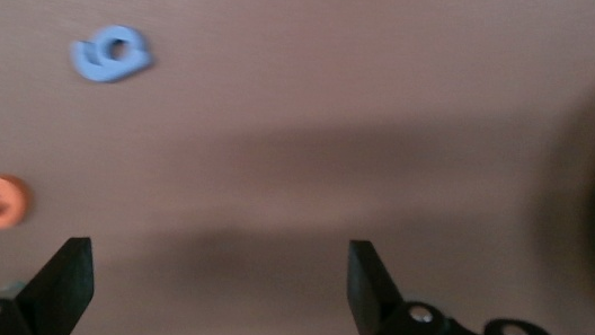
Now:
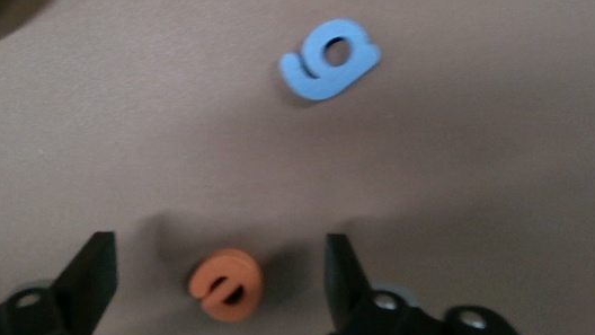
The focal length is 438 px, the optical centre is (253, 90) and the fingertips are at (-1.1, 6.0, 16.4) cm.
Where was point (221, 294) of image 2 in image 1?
out of view
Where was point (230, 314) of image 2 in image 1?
out of view
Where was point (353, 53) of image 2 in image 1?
[128, 54]
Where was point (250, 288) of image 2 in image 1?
[16, 205]
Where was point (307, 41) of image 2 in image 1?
[95, 34]
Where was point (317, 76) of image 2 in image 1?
[98, 63]
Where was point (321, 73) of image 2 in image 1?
[101, 62]
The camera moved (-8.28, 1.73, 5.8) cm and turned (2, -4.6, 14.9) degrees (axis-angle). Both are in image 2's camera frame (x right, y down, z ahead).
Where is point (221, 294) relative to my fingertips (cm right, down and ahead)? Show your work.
In image 1: out of view, so can't triangulate
Depth ≈ 16.4 cm
Right of the camera = (x - centre x) * depth / focal length = (221 - 253) * 16.4 / 438 = -1.2 cm
Down from the camera = (y - centre y) * depth / focal length = (294 - 90) * 16.4 / 438 = 7.6 cm
Offset = (right, down, depth) - fingertips = (-1.2, 7.6, 16.4) - (-1.1, 6.0, 16.4) = (-0.1, 1.6, 0.0) cm
If I closed now, would that point be between the fingertips? maybe
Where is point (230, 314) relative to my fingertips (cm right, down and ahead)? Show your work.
In image 1: out of view, so can't triangulate
Depth ≈ 16.3 cm
Right of the camera = (x - centre x) * depth / focal length = (230 - 253) * 16.3 / 438 = -0.9 cm
Down from the camera = (y - centre y) * depth / focal length = (314 - 90) * 16.3 / 438 = 8.3 cm
Offset = (right, down, depth) - fingertips = (-0.9, 8.3, 16.3) - (-1.1, 6.0, 16.4) = (0.2, 2.3, -0.1) cm
If I closed now, would that point be between the fingertips? no
